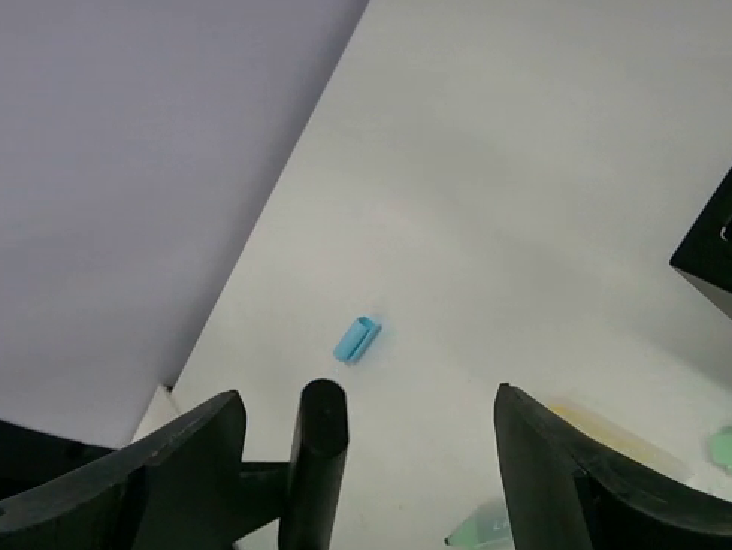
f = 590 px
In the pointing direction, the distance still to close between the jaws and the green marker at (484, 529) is 5.4 centimeters.
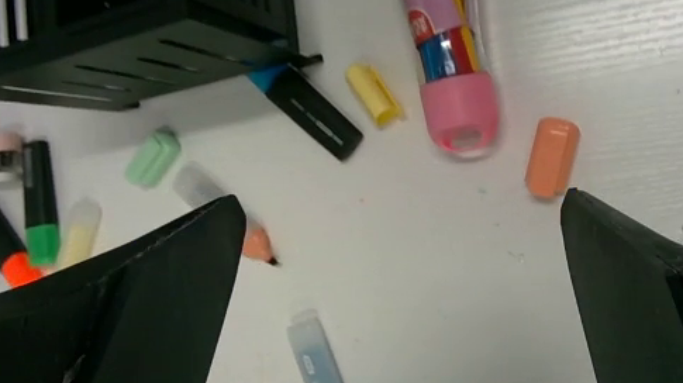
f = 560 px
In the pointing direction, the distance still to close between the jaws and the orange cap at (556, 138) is 11.6 centimeters.
